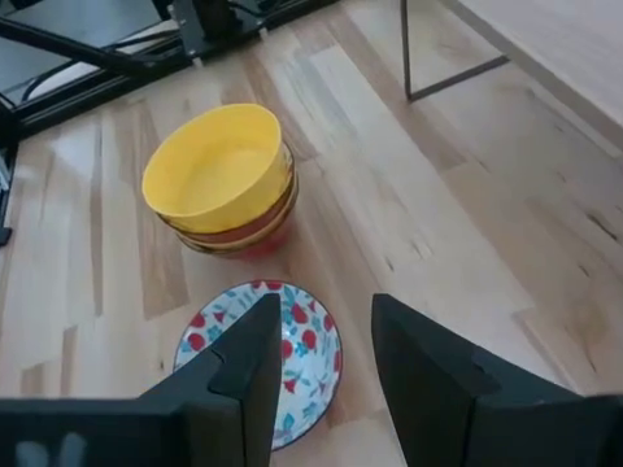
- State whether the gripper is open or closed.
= It is open.
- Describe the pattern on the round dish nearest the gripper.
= It has a red and blue floral-looking pattern on a white background.
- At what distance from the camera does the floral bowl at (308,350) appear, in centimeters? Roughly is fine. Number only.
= 32
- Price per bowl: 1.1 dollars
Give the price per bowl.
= The price per bowl is 1.1 dollars.
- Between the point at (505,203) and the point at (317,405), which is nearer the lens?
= point at (317,405)
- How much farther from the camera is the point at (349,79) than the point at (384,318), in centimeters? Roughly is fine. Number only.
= 43
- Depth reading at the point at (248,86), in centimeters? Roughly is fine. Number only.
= 56
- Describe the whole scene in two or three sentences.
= A black two-fingered gripper is held over a light wooden surface. Beyond it are a round white dish with a red and blue pattern and a stack of bowls with a yellow one on top. A dark metal frame with cables is at the top left, and a pale panel is at the top right.
